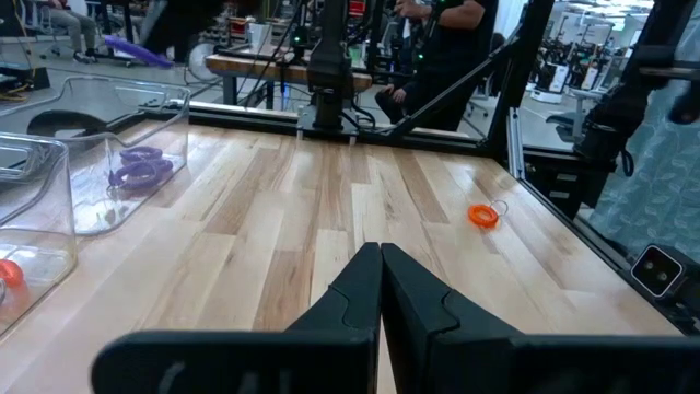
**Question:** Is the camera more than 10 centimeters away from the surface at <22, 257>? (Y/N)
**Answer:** Y.

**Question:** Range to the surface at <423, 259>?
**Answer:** The depth is 39.0 centimeters.

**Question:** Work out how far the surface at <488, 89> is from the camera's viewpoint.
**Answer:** About 77.8 centimeters.

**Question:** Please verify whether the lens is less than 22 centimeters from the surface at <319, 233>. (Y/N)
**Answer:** N.

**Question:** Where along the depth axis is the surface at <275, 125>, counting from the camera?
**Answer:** I'd say 72.2 centimeters.

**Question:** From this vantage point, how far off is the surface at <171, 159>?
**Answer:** Roughly 50.0 centimeters.

